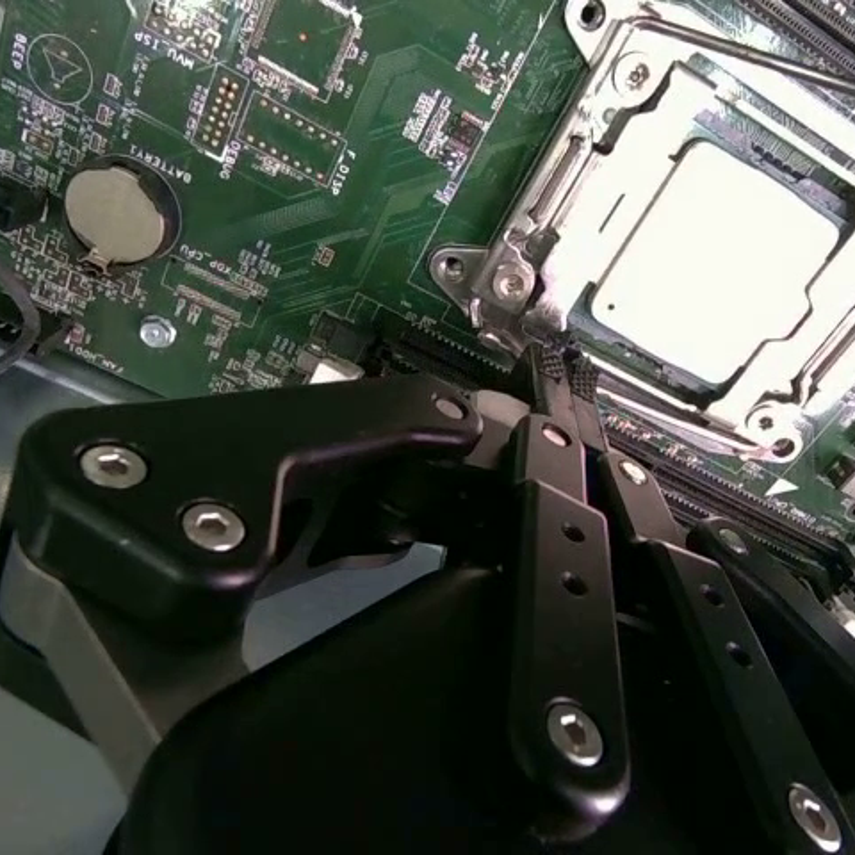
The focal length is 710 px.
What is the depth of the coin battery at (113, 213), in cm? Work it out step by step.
Actual span ≈ 2.3 cm
Opposite edges: (72, 233), (170, 186)
Span in pixels = √((170 − 72)² + (233 − 186)²) = 109 px
Distance = focal length × actual span ÷ span in pixels = 710 × 2.3 ÷ 109 = 15.0 cm
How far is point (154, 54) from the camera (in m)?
0.134
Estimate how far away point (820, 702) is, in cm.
9.5
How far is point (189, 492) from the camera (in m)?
0.074
